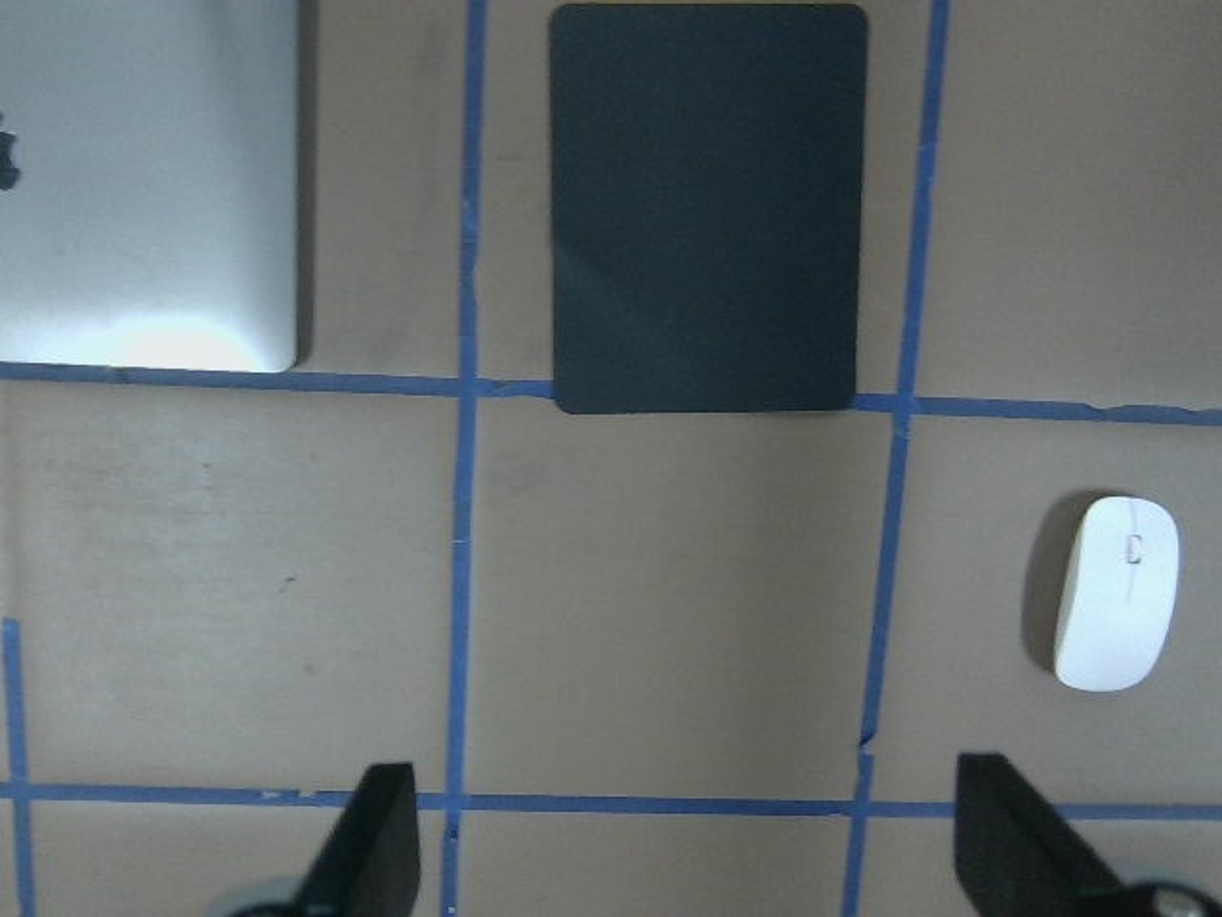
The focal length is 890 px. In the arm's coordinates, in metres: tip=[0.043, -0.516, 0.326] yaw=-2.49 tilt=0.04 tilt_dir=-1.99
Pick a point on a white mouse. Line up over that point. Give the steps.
White mouse: pixel (1117, 600)
Where the gripper would land: (615, 509)
Error right in the picture ≈ 0.277 m
Error up in the picture ≈ -0.057 m
Picture right, in the arm's axes = (cos(yaw), sin(yaw)) = (cos(-2.49), sin(-2.49)) = (-0.795, -0.606)
Picture up, in the arm's axes = (-sin(yaw), cos(yaw)) = (0.606, -0.795)
Move = error right * picture right + error up * picture up = 0.277 * (-0.795, -0.606) + (-0.057) * (0.606, -0.795) = (-0.255, -0.123) m
Goal = tip + move = (0.043, -0.516) + (-0.255, -0.123) = (-0.212, -0.639) m
Length of the move = sqrt((-0.255)^2 + (-0.123)^2) = 0.283 m
Lined up already (within 0.02 m)? 0.283 >= 0.02, so no
